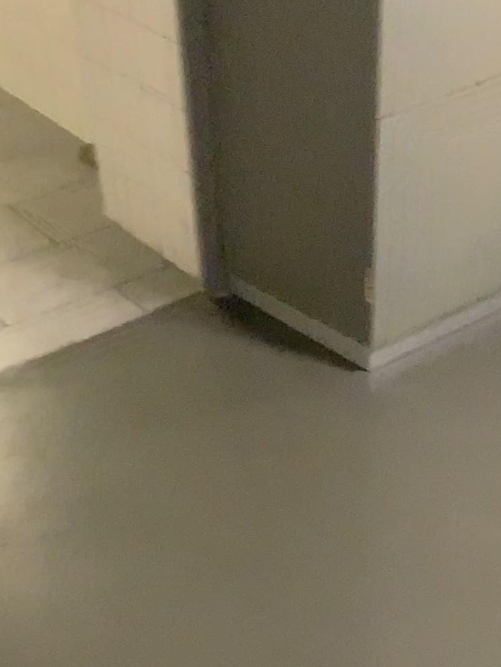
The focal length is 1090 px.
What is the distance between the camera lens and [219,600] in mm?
1841

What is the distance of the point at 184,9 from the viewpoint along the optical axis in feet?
7.68

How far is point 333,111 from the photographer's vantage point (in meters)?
2.14

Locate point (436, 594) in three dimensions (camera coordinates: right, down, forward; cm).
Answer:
(31, 44, 183)

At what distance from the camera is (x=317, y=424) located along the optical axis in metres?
2.25

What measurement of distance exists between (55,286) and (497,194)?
110 cm

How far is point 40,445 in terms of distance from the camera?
2.23 metres

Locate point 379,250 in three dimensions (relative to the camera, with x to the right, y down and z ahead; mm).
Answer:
(260, -166, 2232)

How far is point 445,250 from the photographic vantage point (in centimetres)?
238

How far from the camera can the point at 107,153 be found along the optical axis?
2956 millimetres

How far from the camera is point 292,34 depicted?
214 centimetres

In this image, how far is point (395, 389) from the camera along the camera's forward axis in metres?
2.34

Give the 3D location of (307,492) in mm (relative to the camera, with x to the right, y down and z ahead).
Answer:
(109, 303, 2070)
